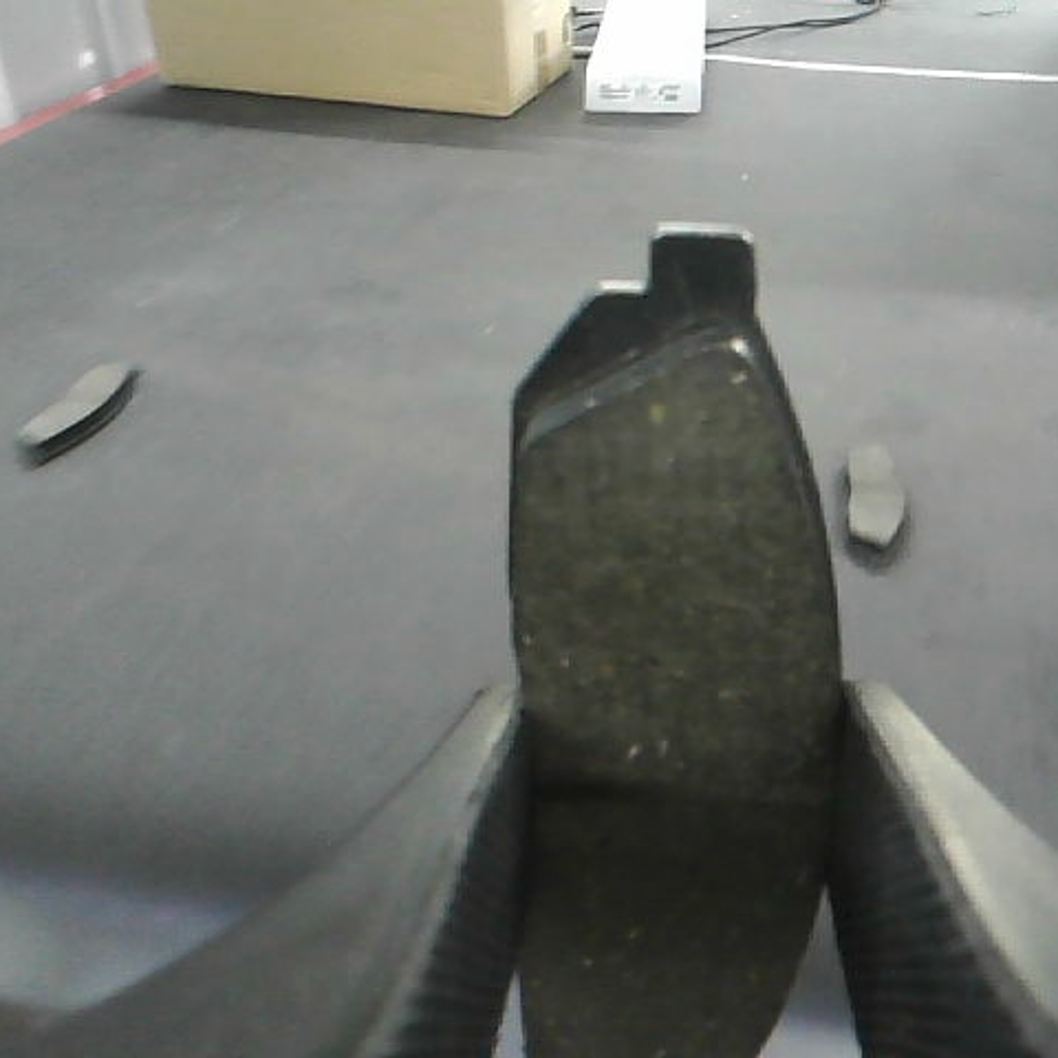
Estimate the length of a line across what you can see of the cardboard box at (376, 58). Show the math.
Actual size: about 50.0 cm
Endpoints: (159, 58), (569, 58)
Size in pixels = 569 - 159 = 410 px
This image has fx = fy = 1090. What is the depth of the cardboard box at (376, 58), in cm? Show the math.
Depth = focal length * actual size / size in pixels = 1090 * 50.0 / 410 = 132.9 cm
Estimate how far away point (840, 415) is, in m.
0.745
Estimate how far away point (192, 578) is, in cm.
59.5
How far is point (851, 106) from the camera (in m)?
1.369
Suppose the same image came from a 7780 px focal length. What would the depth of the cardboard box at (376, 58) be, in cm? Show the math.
Depth = focal length * actual size / size in pixels = 7780 * 50.0 / 410 = 948.8 cm
